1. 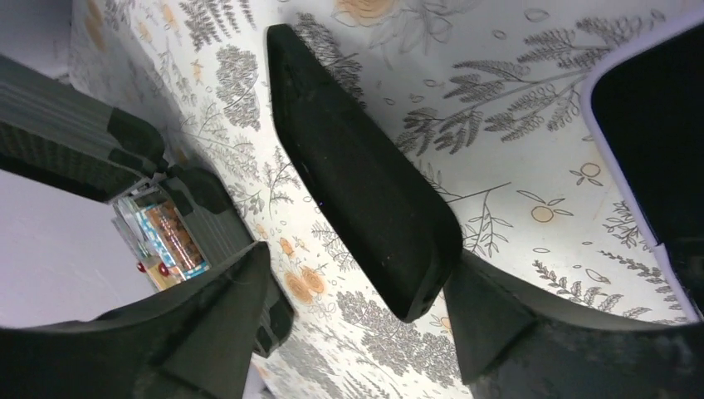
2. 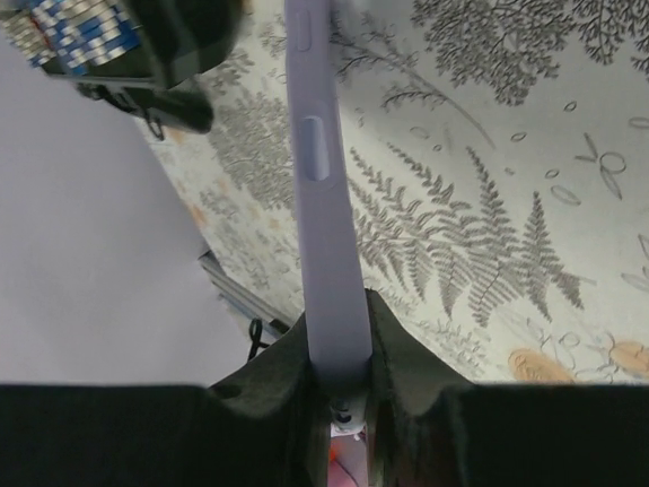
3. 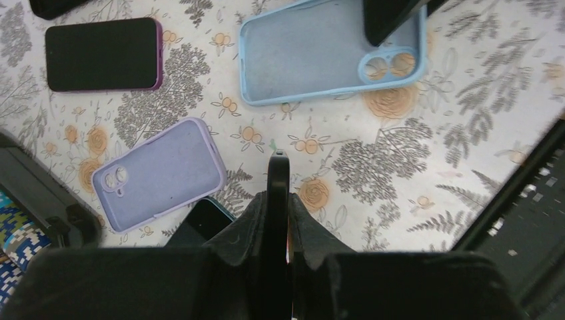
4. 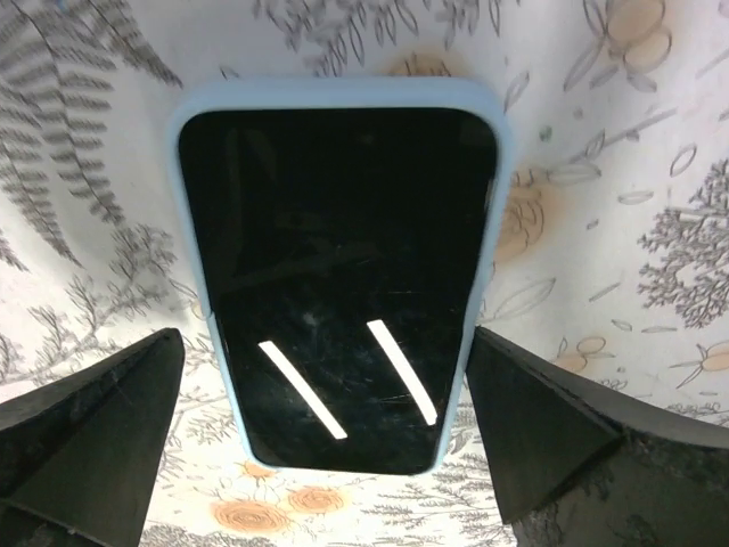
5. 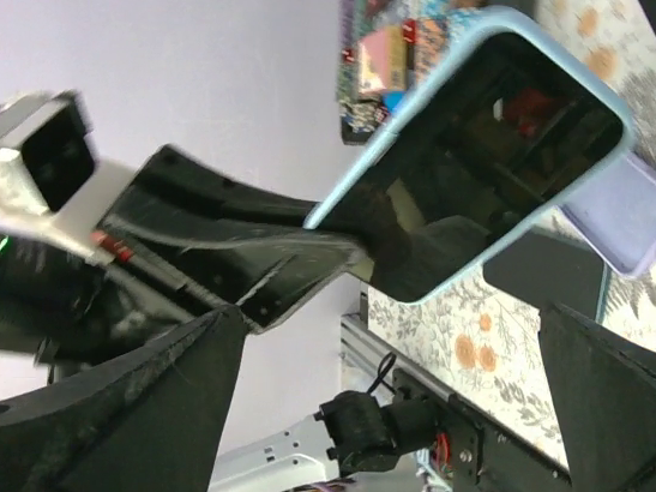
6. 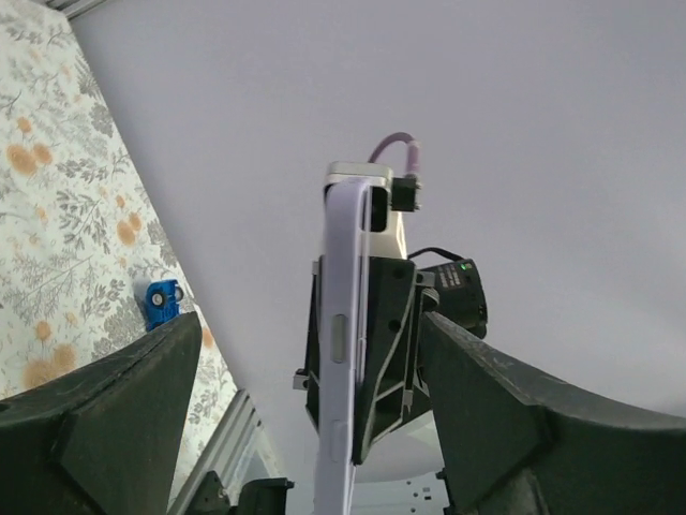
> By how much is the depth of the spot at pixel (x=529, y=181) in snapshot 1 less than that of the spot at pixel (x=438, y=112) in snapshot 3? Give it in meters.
0.077 m
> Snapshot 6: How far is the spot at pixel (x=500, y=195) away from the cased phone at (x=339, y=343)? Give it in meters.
0.657 m
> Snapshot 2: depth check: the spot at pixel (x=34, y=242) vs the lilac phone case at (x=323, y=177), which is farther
The spot at pixel (x=34, y=242)
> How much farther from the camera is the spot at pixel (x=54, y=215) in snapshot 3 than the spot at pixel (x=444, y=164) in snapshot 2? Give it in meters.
0.103 m
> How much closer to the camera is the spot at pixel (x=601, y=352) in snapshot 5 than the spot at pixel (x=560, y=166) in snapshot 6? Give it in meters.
0.638 m
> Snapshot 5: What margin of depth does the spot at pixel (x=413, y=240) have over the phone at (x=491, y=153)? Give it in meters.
0.044 m
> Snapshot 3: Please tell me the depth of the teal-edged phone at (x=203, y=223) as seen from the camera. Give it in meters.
0.280 m
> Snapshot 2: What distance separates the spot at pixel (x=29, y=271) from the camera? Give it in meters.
0.605 m
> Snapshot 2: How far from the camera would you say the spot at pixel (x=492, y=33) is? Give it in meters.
0.136 m
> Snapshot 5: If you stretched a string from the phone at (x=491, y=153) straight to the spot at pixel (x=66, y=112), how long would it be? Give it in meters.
0.200 m
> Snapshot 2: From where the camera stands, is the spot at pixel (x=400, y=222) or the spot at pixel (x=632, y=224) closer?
The spot at pixel (x=632, y=224)
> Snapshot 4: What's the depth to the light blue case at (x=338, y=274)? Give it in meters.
0.128 m
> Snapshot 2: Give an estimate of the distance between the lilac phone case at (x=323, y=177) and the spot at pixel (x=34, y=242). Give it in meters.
0.604 m
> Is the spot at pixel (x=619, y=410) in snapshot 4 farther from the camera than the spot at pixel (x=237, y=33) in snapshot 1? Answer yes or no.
No
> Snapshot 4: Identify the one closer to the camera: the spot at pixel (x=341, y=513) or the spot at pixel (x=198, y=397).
The spot at pixel (x=198, y=397)
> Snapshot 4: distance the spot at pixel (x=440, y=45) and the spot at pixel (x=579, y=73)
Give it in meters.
0.030 m
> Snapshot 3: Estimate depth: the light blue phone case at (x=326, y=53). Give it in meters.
0.244 m
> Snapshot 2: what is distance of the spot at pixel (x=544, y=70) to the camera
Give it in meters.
0.130 m
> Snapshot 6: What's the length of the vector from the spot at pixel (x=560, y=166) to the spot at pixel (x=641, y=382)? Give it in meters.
0.406 m
